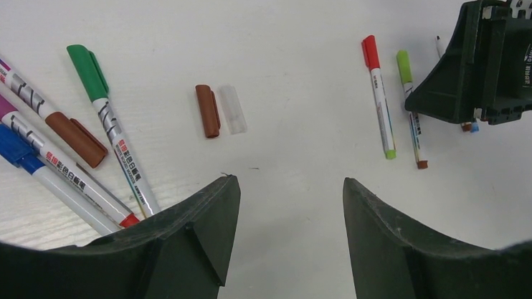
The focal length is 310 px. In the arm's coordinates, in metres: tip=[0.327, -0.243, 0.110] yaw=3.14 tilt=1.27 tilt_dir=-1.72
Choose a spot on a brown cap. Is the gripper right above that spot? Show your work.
Brown cap: at (77, 136)
Where the gripper would land: (236, 212)
Offset right in the image: about -0.110 m
Offset up in the image: about 0.038 m
Image right, in the arm's axes = (cos(yaw), sin(yaw)) = (cos(3.14), sin(3.14)) = (-1.000, 0.002)
Image up, in the arm's axes = (-sin(yaw), cos(yaw)) = (-0.002, -1.000)
Move = offset right * image right + offset up * image up = -0.110 * (-1.000, 0.002) + 0.038 * (-0.002, -1.000) = (0.110, -0.038) m
New position = tip + move = (0.327, -0.243) + (0.110, -0.038) = (0.437, -0.281) m
Length of the move = sqrt(0.110^2 + (-0.038)^2) = 0.116 m
Lined up (within 0.02 m)? 0.116 >= 0.02, so no
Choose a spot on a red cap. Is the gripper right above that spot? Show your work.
Red cap: at (370, 50)
Where the gripper would land: (236, 212)
Offset right in the image: about 0.132 m
Offset up in the image: about 0.183 m
Image right, in the arm's axes = (cos(yaw), sin(yaw)) = (cos(3.14), sin(3.14)) = (-1.000, 0.002)
Image up, in the arm's axes = (-sin(yaw), cos(yaw)) = (-0.002, -1.000)
Move = offset right * image right + offset up * image up = 0.132 * (-1.000, 0.002) + 0.183 * (-0.002, -1.000) = (-0.132, -0.183) m
New position = tip + move = (0.327, -0.243) + (-0.132, -0.183) = (0.195, -0.426) m
Length of the move = sqrt((-0.132)^2 + (-0.183)^2) = 0.226 m
Lined up (within 0.02 m)? 0.226 >= 0.02, so no
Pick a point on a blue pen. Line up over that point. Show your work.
Blue pen: at (15, 150)
Where the gripper would land: (236, 212)
Offset right in the image: about -0.137 m
Offset up in the image: about 0.024 m
Image right, in the arm's axes = (cos(yaw), sin(yaw)) = (cos(3.14), sin(3.14)) = (-1.000, 0.002)
Image up, in the arm's axes = (-sin(yaw), cos(yaw)) = (-0.002, -1.000)
Move = offset right * image right + offset up * image up = -0.137 * (-1.000, 0.002) + 0.024 * (-0.002, -1.000) = (0.137, -0.024) m
New position = tip + move = (0.327, -0.243) + (0.137, -0.024) = (0.464, -0.267) m
Length of the move = sqrt(0.137^2 + (-0.024)^2) = 0.139 m
Lined up before moving (within 0.02 m)? 0.139 >= 0.02, so no
